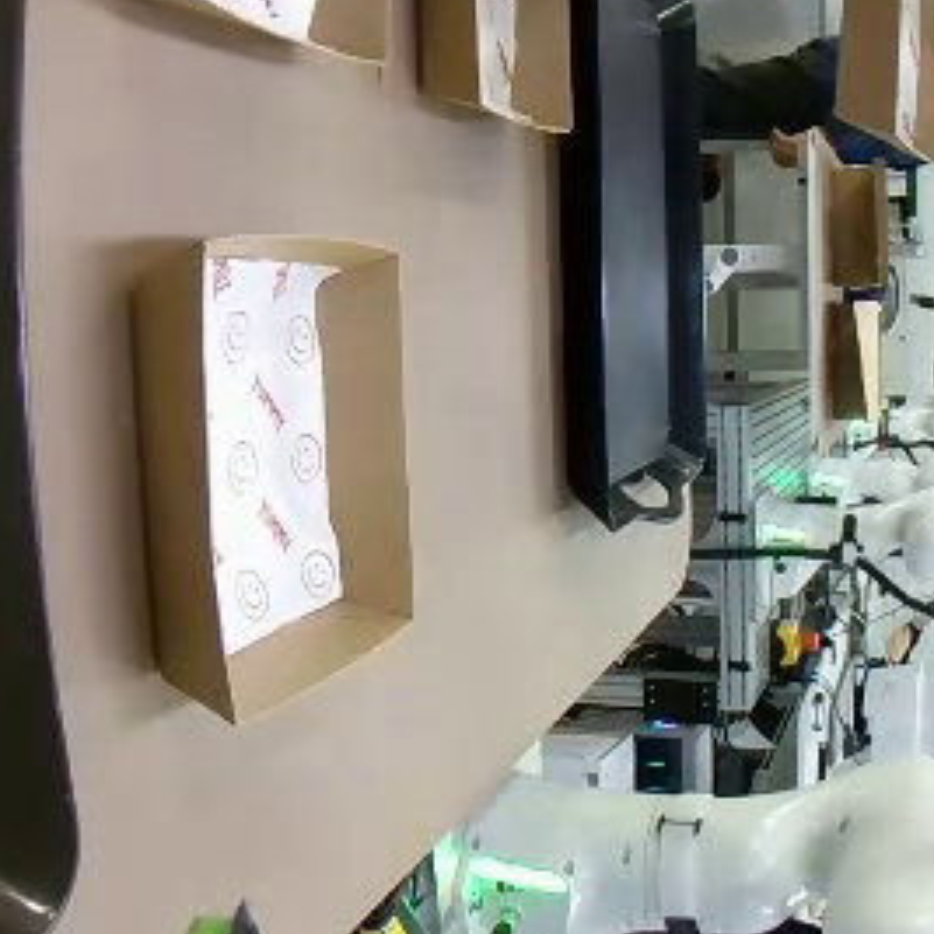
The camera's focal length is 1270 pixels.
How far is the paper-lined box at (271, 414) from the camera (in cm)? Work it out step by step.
True size ≈ 15.7 cm
Endpoints: (263, 235), (286, 699)
Size in the image = √((286 − 263)² + (699 − 235)²) = 465 px
Depth = focal length × true size ÷ size in the image = 1270 × 15.7 ÷ 465 = 42.9 cm
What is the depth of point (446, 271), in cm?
60.5
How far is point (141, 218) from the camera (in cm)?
36.9
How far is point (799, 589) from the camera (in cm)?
276.8
